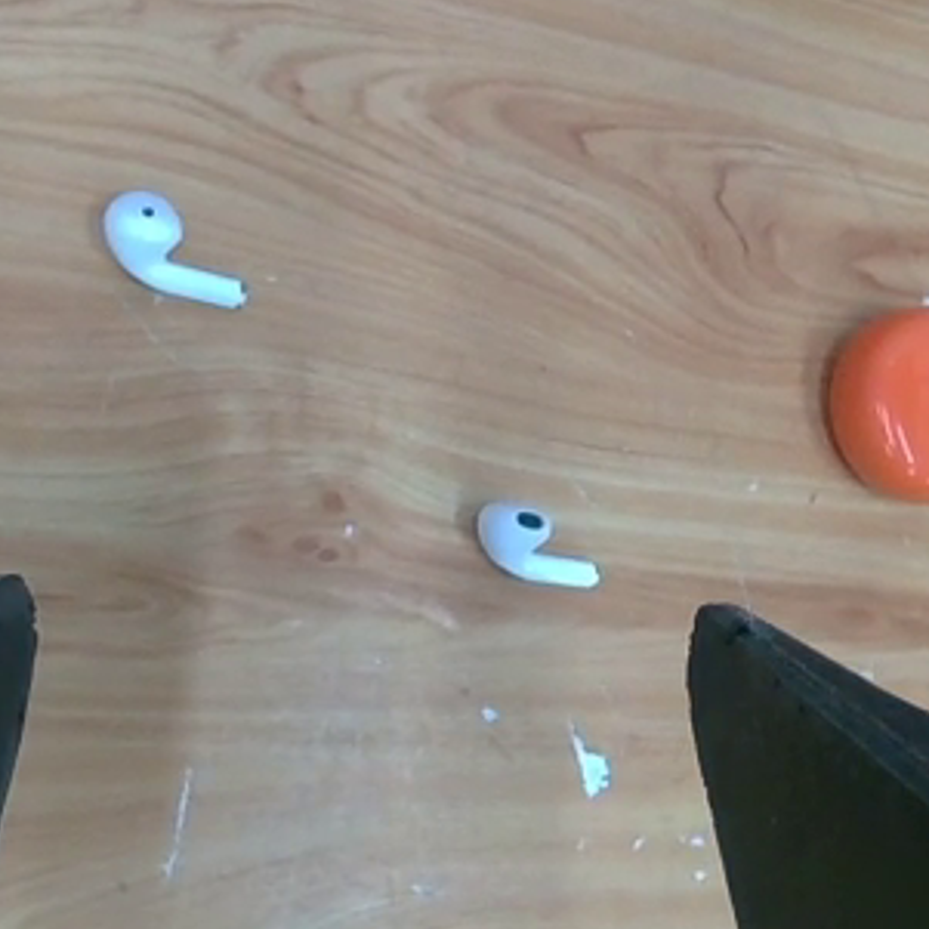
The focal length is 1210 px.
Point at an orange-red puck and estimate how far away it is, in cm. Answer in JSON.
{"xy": [918, 399], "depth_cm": 28.9}
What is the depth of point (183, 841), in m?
0.24
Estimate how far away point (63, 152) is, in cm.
24.9
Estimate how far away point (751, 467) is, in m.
0.30
